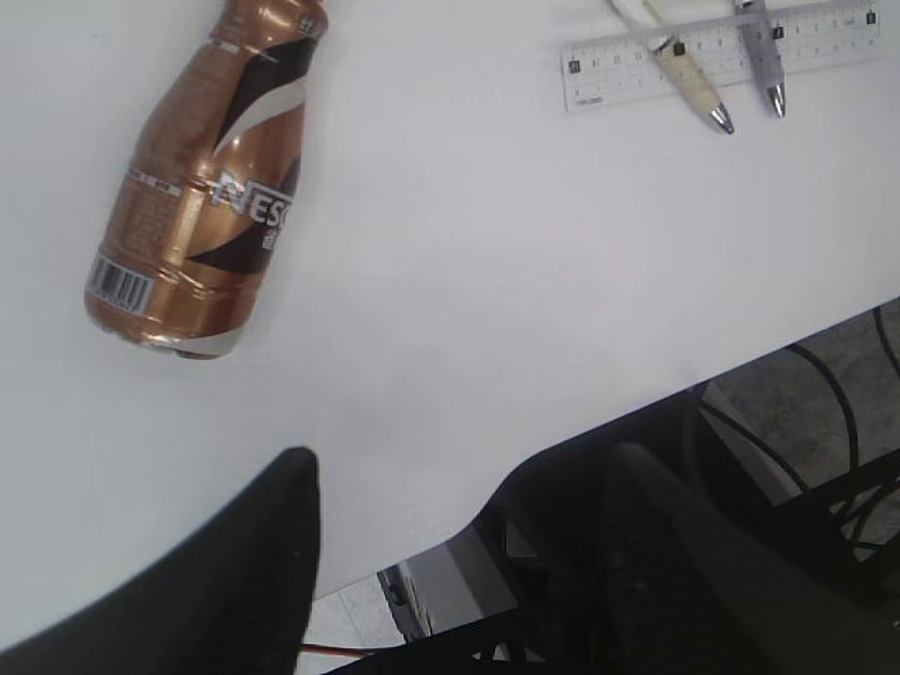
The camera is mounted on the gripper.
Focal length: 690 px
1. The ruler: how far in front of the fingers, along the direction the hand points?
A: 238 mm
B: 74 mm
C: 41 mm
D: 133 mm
A
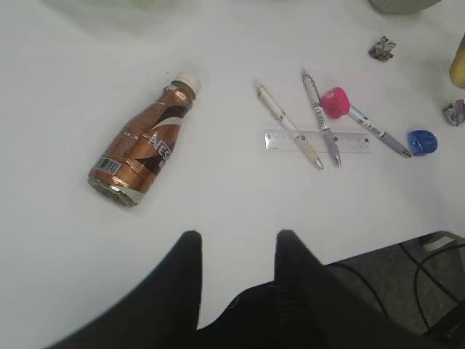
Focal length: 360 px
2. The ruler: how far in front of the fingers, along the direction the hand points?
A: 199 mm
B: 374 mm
B
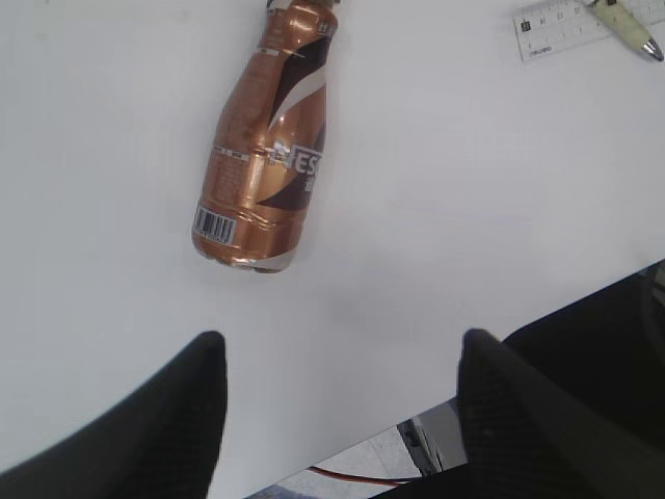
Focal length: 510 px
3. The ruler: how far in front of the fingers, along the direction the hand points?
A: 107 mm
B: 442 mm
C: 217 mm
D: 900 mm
C
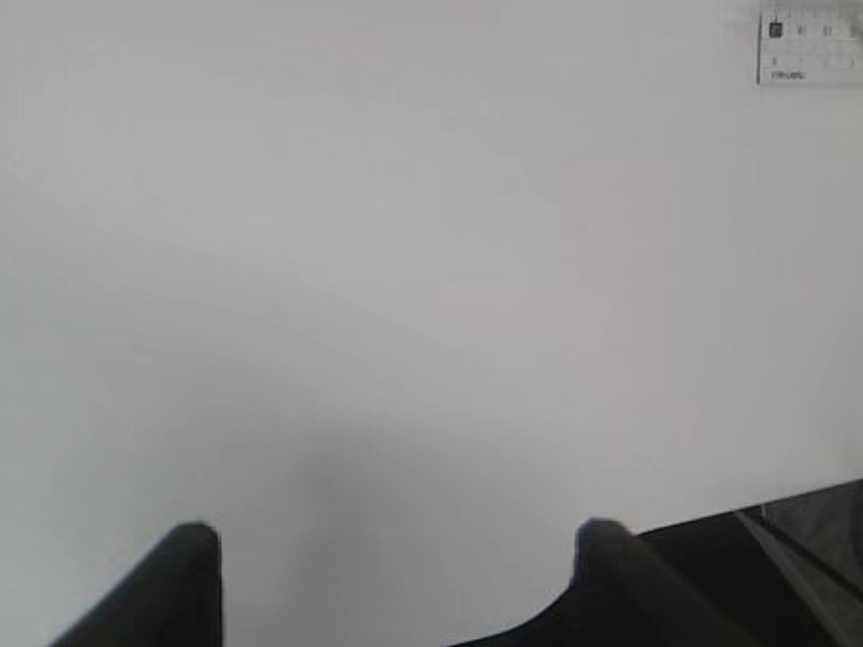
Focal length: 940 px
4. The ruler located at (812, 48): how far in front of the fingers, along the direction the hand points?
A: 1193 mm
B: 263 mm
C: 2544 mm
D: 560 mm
B
